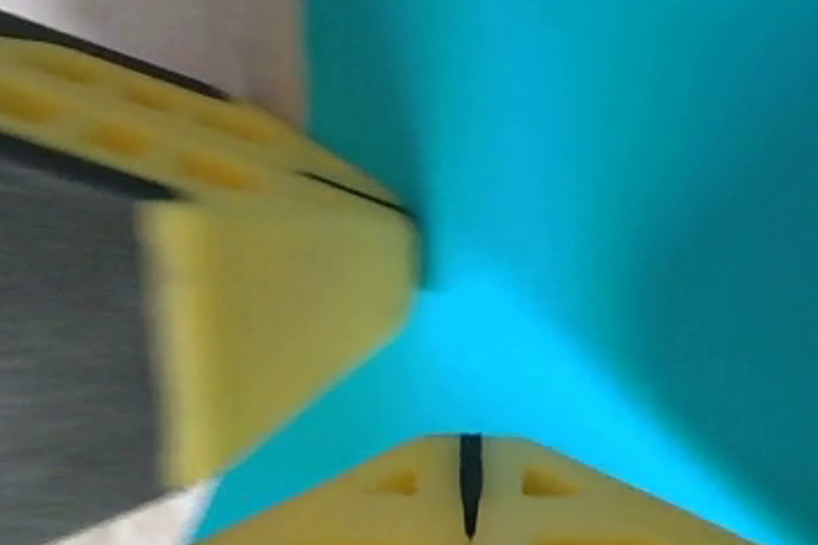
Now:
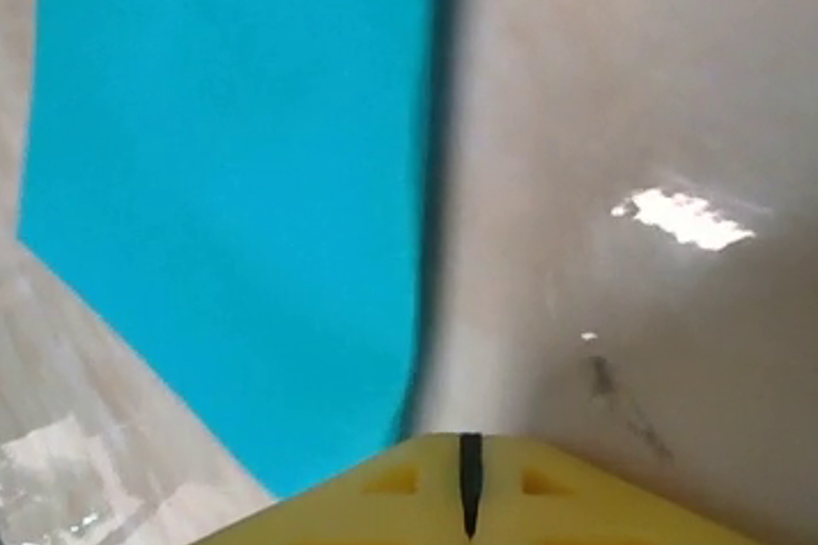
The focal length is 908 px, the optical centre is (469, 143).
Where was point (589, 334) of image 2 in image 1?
out of view
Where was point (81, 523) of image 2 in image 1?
out of view
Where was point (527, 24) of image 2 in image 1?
out of view
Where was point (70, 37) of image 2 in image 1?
out of view
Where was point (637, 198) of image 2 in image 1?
out of view
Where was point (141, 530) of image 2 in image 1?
out of view
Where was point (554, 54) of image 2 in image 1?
out of view
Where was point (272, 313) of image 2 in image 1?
out of view
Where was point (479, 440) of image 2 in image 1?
on the gripper
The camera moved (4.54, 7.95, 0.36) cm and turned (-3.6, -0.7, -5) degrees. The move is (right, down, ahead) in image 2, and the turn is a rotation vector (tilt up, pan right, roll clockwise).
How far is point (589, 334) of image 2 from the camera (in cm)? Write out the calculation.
Same point in image 1: out of view, so can't triangulate
Depth ≈ 8.6 cm
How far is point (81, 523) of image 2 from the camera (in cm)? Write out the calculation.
Same point in image 1: out of view, so can't triangulate
Depth ≈ 22.5 cm
